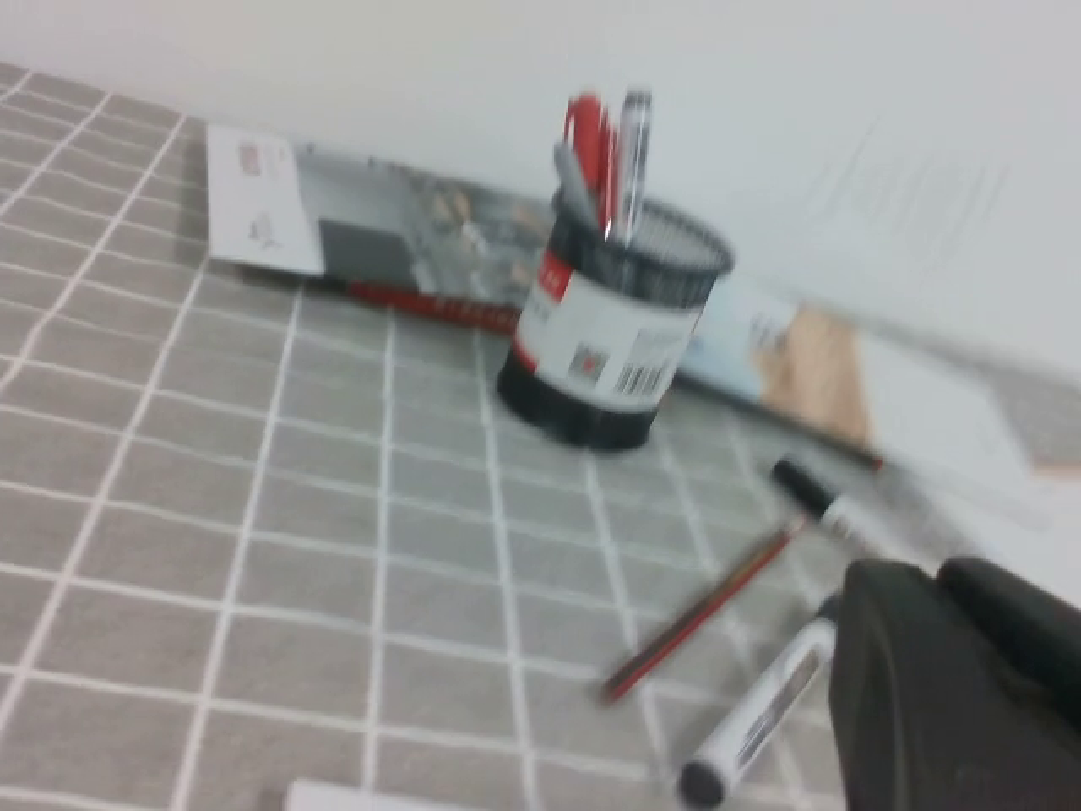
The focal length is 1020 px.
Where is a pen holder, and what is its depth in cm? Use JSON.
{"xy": [610, 313], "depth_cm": 45.8}
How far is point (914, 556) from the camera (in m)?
0.503
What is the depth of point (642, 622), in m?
0.390
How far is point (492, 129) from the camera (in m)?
0.730
